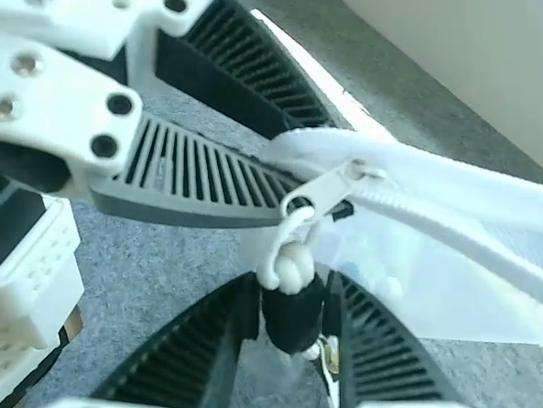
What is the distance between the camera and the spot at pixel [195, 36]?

105 millimetres from the camera.

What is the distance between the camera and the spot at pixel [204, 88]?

114 millimetres from the camera.

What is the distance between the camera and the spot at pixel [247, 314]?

111 millimetres from the camera.

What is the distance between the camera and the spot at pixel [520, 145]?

495 millimetres from the camera.

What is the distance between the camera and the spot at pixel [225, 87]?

110 millimetres from the camera.

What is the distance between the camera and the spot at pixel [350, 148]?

101 millimetres from the camera.

